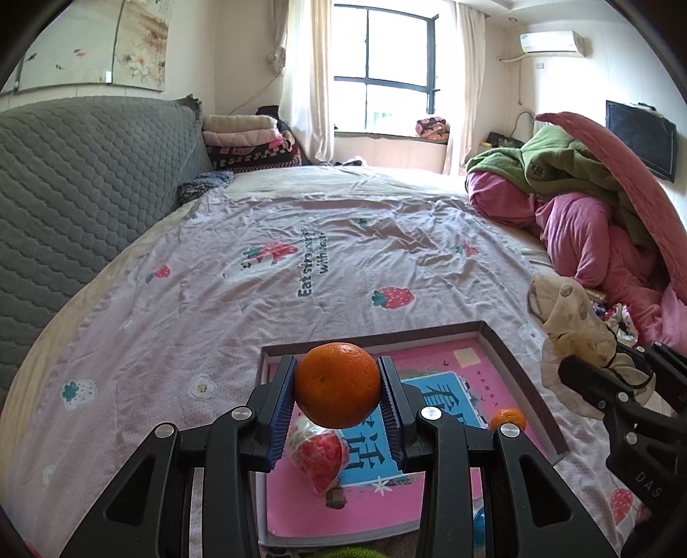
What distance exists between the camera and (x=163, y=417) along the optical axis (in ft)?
0.75

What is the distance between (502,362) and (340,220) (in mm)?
514

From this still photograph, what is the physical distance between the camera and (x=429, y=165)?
8.638ft

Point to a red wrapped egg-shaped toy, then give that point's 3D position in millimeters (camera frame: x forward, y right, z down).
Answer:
[320,459], at (180, -15, 131)

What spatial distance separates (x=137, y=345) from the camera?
12.25 inches

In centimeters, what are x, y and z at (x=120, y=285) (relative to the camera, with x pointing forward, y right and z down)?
(43.3, -47.7, -2.0)

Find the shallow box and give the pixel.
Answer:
(493, 376)

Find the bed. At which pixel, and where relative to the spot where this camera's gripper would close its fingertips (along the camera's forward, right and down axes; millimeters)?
(301, 266), offset (368, -72, -87)

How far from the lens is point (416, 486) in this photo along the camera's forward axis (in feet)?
0.62

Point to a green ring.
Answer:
(352, 552)

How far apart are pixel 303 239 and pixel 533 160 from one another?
2.542 feet

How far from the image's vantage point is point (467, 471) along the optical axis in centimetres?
5.2

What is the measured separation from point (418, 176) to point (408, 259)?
106.9 centimetres

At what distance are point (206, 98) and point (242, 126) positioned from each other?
0.94 meters

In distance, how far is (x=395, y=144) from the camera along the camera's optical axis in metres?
2.48

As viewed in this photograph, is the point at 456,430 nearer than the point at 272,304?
Yes

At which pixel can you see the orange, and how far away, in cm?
(338, 391), 9.6 cm

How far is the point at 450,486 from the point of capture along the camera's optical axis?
0.158 feet

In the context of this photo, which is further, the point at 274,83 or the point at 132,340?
the point at 274,83

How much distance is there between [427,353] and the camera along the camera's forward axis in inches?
12.97

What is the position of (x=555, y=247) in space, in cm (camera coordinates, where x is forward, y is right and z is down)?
(53.2, 58.3, -12.6)

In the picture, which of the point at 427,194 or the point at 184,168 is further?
the point at 184,168
